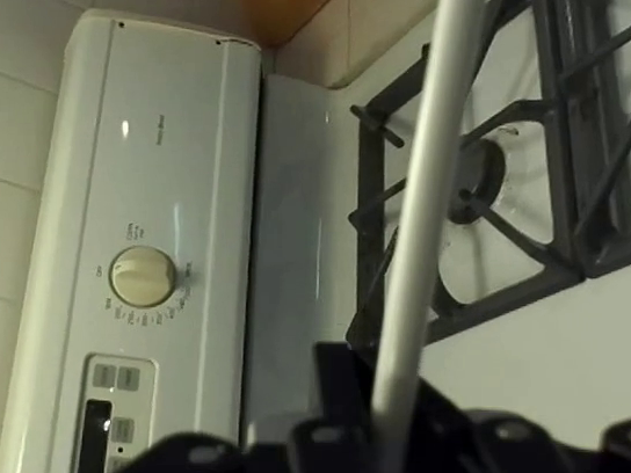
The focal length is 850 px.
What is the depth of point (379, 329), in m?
0.698
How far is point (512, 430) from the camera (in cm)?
12.7
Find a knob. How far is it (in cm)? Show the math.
Location: (143, 271)
Edge pixels: (110, 277), (175, 277)
Span in the image = 175 - 110 = 65 px
Real span: about 5.1 cm
Distance from the camera = focal length * real span / span in the image = 850 * 5.1 / 65 = 66.7 cm
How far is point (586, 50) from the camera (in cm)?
56.5
